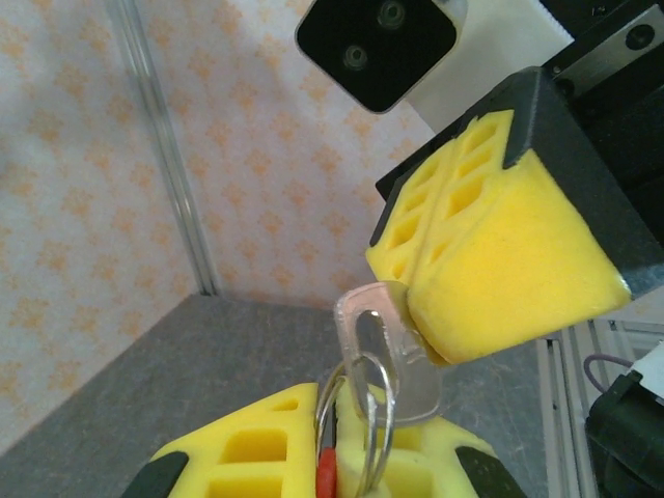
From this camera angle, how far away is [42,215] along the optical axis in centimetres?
62.4

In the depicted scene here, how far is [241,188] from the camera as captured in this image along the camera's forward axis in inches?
32.03

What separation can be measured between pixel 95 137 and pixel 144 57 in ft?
0.582

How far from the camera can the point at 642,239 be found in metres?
0.089

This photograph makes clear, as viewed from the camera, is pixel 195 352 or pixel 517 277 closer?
pixel 517 277

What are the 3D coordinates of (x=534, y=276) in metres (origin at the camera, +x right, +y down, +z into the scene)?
(0.037, 0.005, 0.073)

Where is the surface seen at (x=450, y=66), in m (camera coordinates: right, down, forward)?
(0.044, -0.065, 0.145)

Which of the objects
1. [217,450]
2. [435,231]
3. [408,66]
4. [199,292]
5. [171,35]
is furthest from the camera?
[199,292]

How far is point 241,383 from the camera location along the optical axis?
643 mm

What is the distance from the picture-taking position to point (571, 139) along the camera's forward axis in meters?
0.089

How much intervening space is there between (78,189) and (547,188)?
2.492 ft

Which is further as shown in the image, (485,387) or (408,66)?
(485,387)

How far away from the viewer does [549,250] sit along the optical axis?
0.073 m

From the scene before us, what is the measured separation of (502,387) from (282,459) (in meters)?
0.576

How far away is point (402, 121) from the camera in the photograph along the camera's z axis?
2.100ft

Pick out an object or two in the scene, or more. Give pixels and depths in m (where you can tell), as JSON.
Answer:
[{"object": "keyring", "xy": [329, 474]}, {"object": "key", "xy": [414, 392], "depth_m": 0.069}]

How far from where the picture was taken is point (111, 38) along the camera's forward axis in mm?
713

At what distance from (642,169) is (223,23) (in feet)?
2.344
